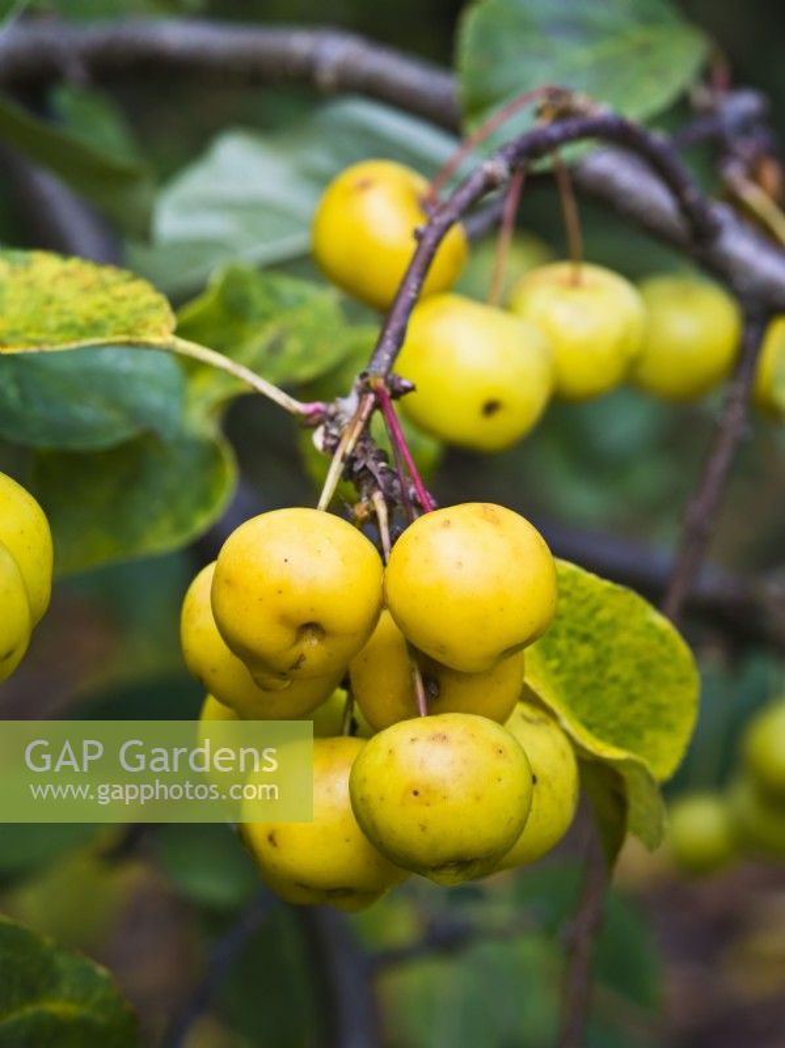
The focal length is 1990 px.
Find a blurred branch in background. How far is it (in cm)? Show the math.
Location: (714, 469)
Edges: (672, 618), (762, 315)
Apparent size = √((762 - 672)² + (618 - 315)²) = 316 px
Physical size ≈ 6.8 cm
Distance = focal length × physical size / apparent size = 1990 × 6.8 / 316 = 42.8 cm
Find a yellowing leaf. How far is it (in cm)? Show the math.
Location: (617, 692)
Edges: (581, 569), (657, 844)
Apparent size = √((657 - 581)² + (844 - 569)²) = 285 px
Physical size ≈ 4.5 cm
Distance = focal length × physical size / apparent size = 1990 × 4.5 / 285 = 31.4 cm
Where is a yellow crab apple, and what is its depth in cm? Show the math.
Location: (443, 794)
Edges: (350, 790), (531, 797)
Apparent size = √((531 - 350)² + (797 - 790)²) = 181 px
Physical size ≈ 2.4 cm
Distance = focal length × physical size / apparent size = 1990 × 2.4 / 181 = 26.4 cm
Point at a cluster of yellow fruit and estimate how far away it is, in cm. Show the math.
Location: (391, 668)
Edges: (296, 511), (485, 873)
Apparent size = √((485 - 296)² + (873 - 511)²) = 408 px
Physical size ≈ 5.5 cm
Distance = focal length × physical size / apparent size = 1990 × 5.5 / 408 = 26.8 cm
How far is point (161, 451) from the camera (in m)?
0.38
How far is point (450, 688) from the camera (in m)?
0.28
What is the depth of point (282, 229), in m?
0.53
